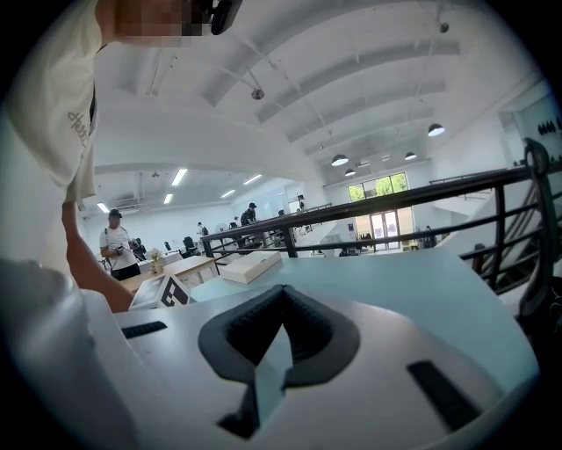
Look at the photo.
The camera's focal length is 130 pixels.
closer one? the surface at 252,163 / the surface at 195,229
Answer in JSON. -> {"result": "surface at 252,163"}
closer one? the surface at 374,295 / the surface at 288,200
Answer in JSON. -> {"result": "surface at 374,295"}
closer one? the surface at 270,140 / the surface at 255,125
Answer in JSON. -> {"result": "surface at 255,125"}
